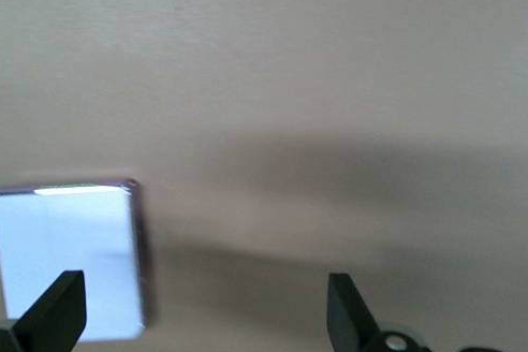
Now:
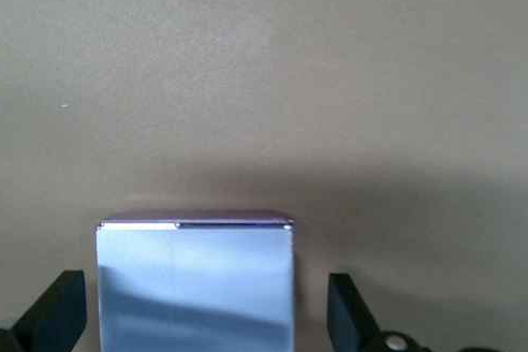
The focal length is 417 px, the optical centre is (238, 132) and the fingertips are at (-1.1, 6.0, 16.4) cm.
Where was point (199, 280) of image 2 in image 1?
[67, 239]
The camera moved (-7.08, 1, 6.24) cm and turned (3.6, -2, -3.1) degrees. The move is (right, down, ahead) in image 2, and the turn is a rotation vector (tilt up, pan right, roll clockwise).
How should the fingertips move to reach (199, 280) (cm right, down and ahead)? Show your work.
Match in image 1: (67, 239)
Lens distortion: small
With the camera's turn undone = (67, 239) rotated by (-3.6, 2, 3.1) degrees = (75, 257)
Parallax in x = 75 - 199 = -124 px
Pixels from centre = 75 - 238 = -163 px
Depth = (focal length * move right - pixels from centre * move ahead) / parallax = (417 * (-7.08) - (-163) * 6.24) / (-124) = (-2952.36 - (-1017.12)) / (-124) = -1935.24 / (-124) = 15.6 cm
Right of the camera = (x - centre x) * depth / focal length = (199 - 238) * 15.6 / 417 = -1.5 cm
Down from the camera = (y - centre y) * depth / focal length = (280 - 132) * 15.6 / 417 = 5.5 cm
From the fingertips = (right, down, depth) - fingertips = (-1.5, 5.5, 15.6) - (-1.1, 6.0, 16.4) = (-0.4, -0.5, -0.8) cm
Would closing now pinch that exact spot? yes
